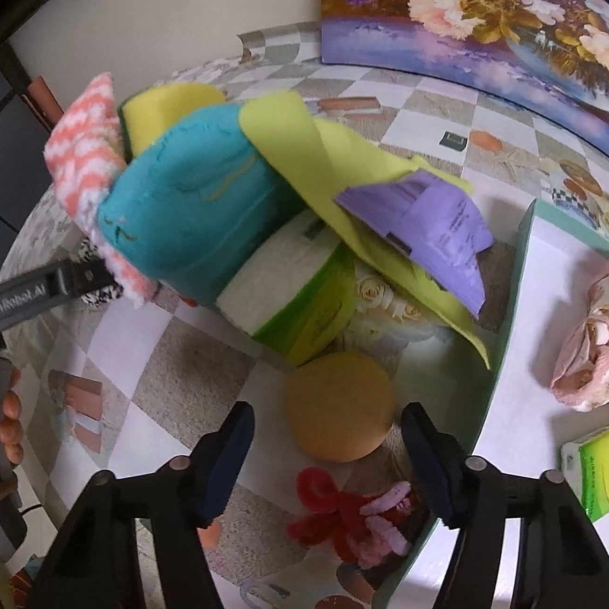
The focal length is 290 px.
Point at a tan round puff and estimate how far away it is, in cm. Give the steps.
Position in the image: (340, 408)
Opposite edges: (289, 429), (393, 384)
Apparent size = √((393 - 289)² + (429 - 384)²) = 113 px
True size ≈ 4.9 cm
Distance from the camera = focal length × true size / apparent size = 290 × 4.9 / 113 = 12.6 cm
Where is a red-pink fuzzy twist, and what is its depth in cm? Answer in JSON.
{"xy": [349, 510], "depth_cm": 10.0}
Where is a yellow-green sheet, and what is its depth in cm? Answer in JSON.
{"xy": [321, 154], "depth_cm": 8.5}
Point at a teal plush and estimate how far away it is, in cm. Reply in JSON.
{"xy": [189, 206], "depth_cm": 7.2}
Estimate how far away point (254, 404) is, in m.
0.137
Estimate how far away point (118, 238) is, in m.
0.078
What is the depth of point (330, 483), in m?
0.112
